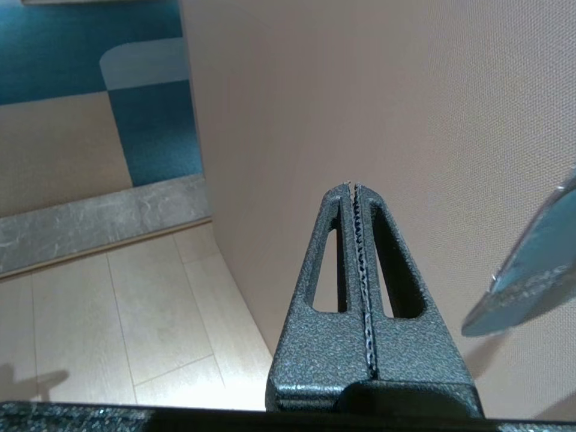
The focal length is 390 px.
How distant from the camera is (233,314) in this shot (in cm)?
106.4

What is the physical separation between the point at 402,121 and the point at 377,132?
35mm

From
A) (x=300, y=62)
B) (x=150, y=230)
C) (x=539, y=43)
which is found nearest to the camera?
(x=539, y=43)

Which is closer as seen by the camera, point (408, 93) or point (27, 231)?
point (408, 93)

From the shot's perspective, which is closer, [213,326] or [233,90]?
[233,90]

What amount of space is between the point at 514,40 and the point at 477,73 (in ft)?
0.087

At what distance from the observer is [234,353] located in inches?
39.11

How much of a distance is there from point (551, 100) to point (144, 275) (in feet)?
3.772

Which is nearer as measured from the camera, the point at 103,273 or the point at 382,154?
the point at 382,154

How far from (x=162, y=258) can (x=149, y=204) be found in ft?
0.770

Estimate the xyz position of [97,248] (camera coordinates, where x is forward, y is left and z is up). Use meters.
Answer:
(1.222, 0.583, -0.100)

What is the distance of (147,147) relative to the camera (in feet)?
5.038

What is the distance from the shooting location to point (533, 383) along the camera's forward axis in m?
0.229

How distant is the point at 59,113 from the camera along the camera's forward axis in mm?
1730

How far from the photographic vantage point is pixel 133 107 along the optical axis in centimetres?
173.4

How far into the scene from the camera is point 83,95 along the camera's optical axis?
1.823 meters

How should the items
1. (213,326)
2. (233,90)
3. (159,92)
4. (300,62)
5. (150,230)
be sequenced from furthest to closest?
(159,92), (150,230), (213,326), (233,90), (300,62)

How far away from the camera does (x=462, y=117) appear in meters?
0.221

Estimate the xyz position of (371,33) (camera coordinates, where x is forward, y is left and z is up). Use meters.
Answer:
(0.273, -0.060, 0.130)

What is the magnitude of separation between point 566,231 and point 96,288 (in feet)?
3.925

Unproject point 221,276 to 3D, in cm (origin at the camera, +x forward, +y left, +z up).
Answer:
(114.7, 19.5, -17.8)

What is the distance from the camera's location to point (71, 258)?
1206 mm

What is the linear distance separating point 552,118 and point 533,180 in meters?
0.033
